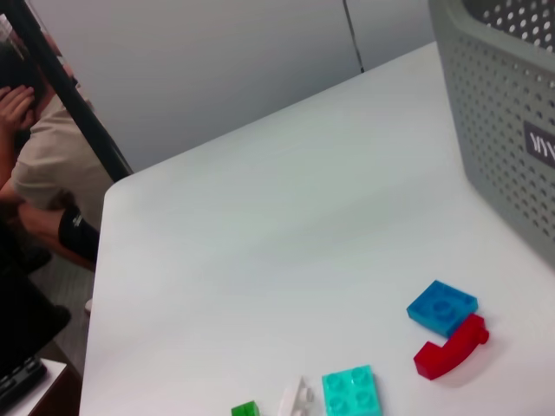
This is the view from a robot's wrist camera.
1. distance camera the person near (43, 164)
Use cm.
131.0
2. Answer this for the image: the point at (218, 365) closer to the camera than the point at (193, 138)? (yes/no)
Yes
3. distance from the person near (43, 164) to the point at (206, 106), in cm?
70.9
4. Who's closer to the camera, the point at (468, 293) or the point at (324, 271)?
point at (468, 293)
